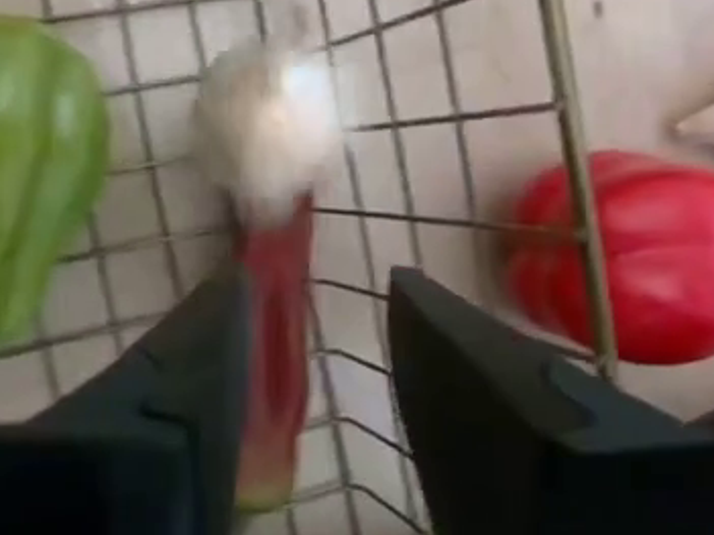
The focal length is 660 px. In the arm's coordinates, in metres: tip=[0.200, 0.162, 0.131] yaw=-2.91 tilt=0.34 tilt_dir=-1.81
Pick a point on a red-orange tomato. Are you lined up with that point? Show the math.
Red-orange tomato: pixel (682, 222)
Where the gripper would land: (243, 209)
Error right in the picture ≈ 0.142 m
Error up in the picture ≈ -0.003 m
Picture right, in the arm's axes = (cos(yaw), sin(yaw)) = (cos(-2.91), sin(-2.91)) = (-0.973, -0.230)
Picture up, in the arm's axes = (-sin(yaw), cos(yaw)) = (0.230, -0.973)
Move = error right × picture right + error up × picture up = 0.142 × (-0.973, -0.230) + (-0.003) × (0.230, -0.973) = (-0.139, -0.030) m
Goal = tip + move = (0.200, 0.162) + (-0.139, -0.030) = (0.061, 0.132) m
Distance to move = √((-0.139)² + (-0.030)²) = 0.142 m
Lined up (within 0.02 m)? 0.142 ≥ 0.02, so no
